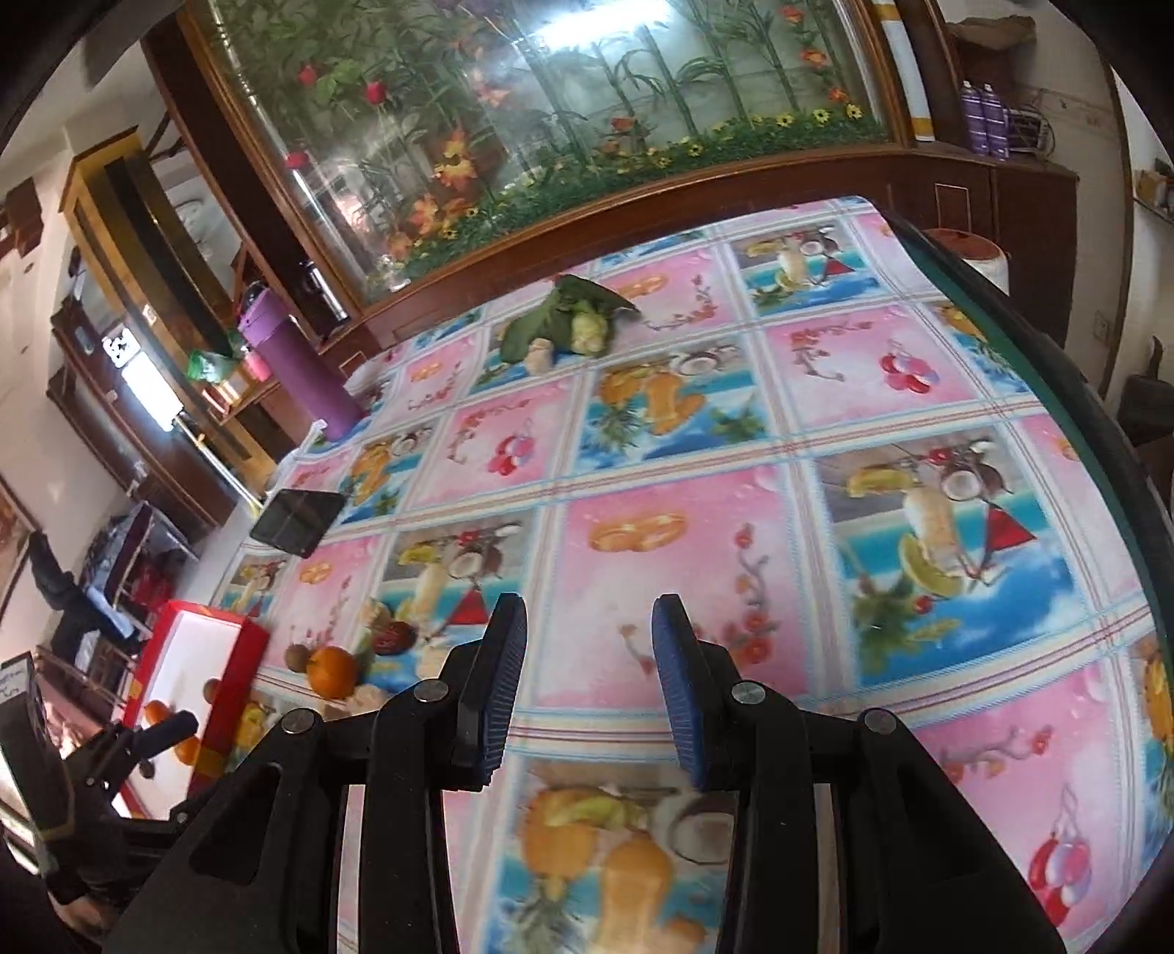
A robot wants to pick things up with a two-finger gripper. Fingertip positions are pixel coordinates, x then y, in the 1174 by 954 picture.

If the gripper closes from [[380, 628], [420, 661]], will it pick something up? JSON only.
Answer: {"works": false, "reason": "blocked"}

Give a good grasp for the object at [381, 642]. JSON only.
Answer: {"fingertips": [[395, 673], [401, 613]]}

